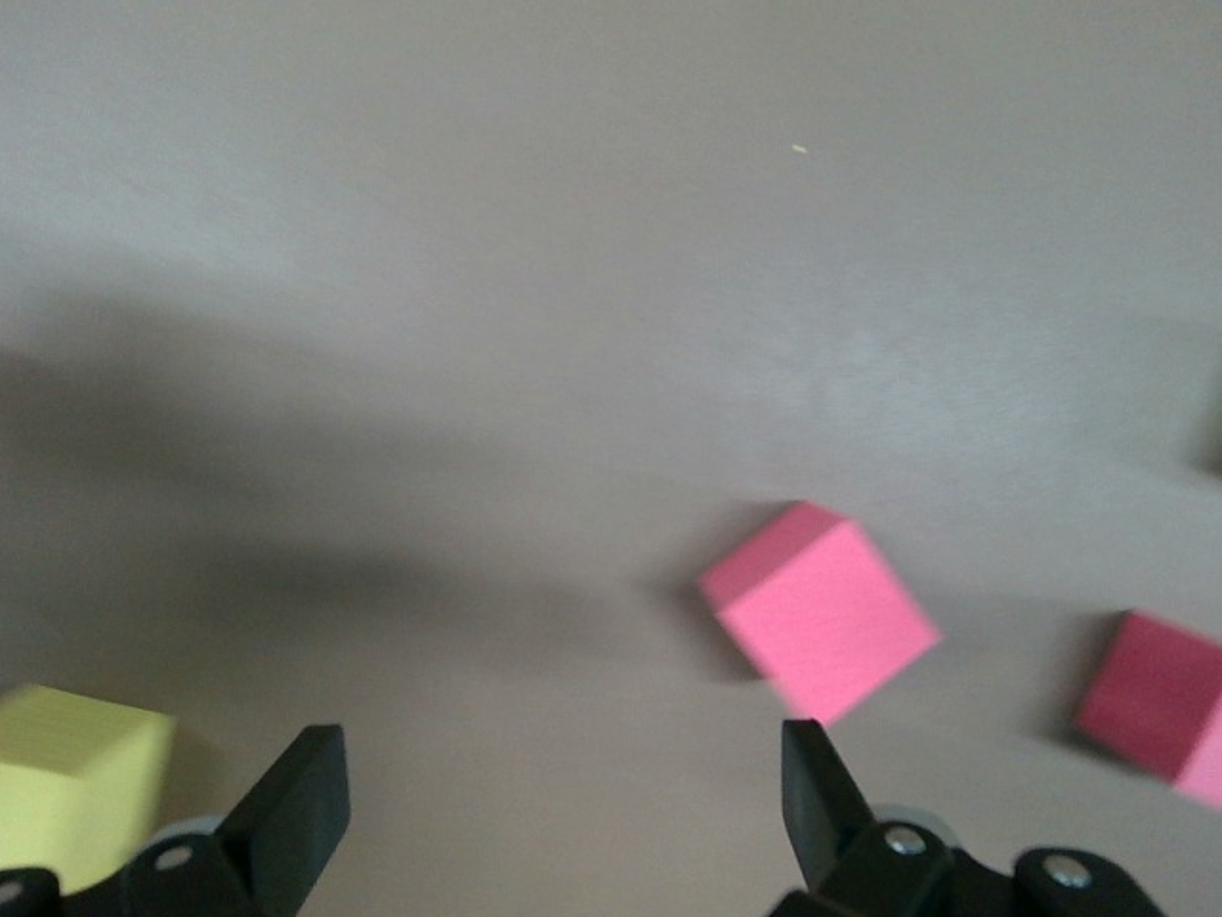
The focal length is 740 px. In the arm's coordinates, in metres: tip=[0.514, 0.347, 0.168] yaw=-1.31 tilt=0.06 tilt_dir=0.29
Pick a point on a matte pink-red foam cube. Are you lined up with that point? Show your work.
Matte pink-red foam cube: at (808, 597)
Spot straight below the gripper: (588, 572)
Offset right in the picture ≈ 0.084 m
Offset up in the picture ≈ 0.001 m
Picture right, in the arm's axes = (cos(yaw), sin(yaw)) = (cos(-1.31), sin(-1.31)) = (0.258, -0.966)
Picture up, in the arm's axes = (-sin(yaw), cos(yaw)) = (0.966, 0.258)
Move = offset right · picture right + offset up · picture up = 0.084 · (0.258, -0.966) + 0.001 · (0.966, 0.258) = (0.023, -0.081) m
New position = tip + move = (0.514, 0.347) + (0.023, -0.081) = (0.537, 0.266) m
Distance to move = √(0.023² + (-0.081)²) = 0.084 m
Lined up (within 0.02 m)? 0.084 ≥ 0.02, so no
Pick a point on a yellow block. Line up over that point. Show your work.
Yellow block: at (83, 759)
Spot straight below the gripper: (588, 572)
Offset right in the picture ≈ -0.198 m
Offset up in the picture ≈ -0.061 m
Picture right, in the arm's axes = (cos(yaw), sin(yaw)) = (cos(-1.31), sin(-1.31)) = (0.258, -0.966)
Picture up, in the arm's axes = (-sin(yaw), cos(yaw)) = (0.966, 0.258)
Move = offset right · picture right + offset up · picture up = -0.198 · (0.258, -0.966) + (-0.061) · (0.966, 0.258) = (-0.110, 0.176) m
New position = tip + move = (0.514, 0.347) + (-0.110, 0.176) = (0.404, 0.523) m
Distance to move = √((-0.110)² + 0.176²) = 0.208 m
Lined up before the move (within 0.02 m)? 0.208 ≥ 0.02, so no
